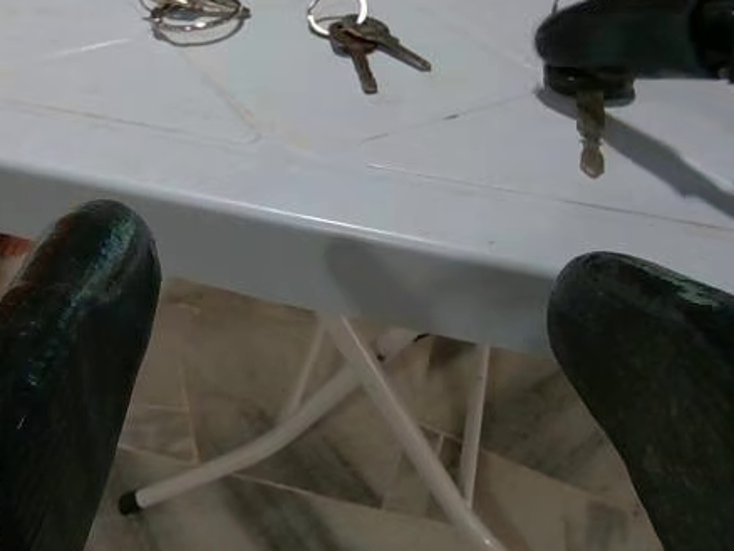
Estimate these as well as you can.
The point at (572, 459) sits 37.1 in from the camera.
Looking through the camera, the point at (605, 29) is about 9.6 in away.
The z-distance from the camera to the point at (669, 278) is 3.5 in.
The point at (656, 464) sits 3.3 in from the camera.
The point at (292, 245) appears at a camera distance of 9.3 in.
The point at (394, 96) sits 10.7 in from the camera.
